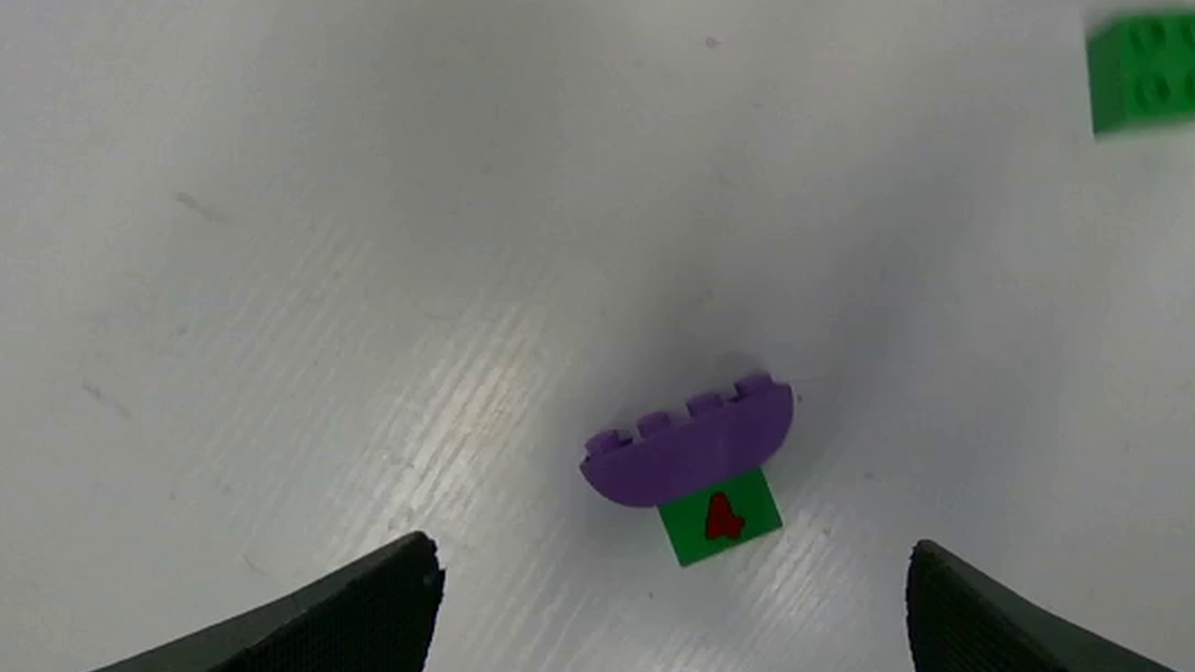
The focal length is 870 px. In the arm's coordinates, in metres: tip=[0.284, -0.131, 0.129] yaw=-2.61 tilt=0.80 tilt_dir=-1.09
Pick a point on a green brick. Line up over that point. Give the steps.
Green brick: pixel (1154, 62)
Where the gripper would land: (667, 488)
Offset right in the image ~ 0.143 m
Offset up in the image ~ 0.127 m
Image right, in the arm's axes = (cos(yaw), sin(yaw)) = (cos(-2.61), sin(-2.61)) = (-0.862, -0.507)
Image up, in the arm's axes = (-sin(yaw), cos(yaw)) = (0.507, -0.862)
Move = offset right * image right + offset up * image up = 0.143 * (-0.862, -0.507) + 0.127 * (0.507, -0.862) = (-0.059, -0.182) m
Target = tip + move = (0.284, -0.131) + (-0.059, -0.182) = (0.225, -0.313) m
Length of the move = sqrt((-0.059)**2 + (-0.182)**2) = 0.191 m
Lined up before moving (within 0.02 m)? 0.191 >= 0.02, so no
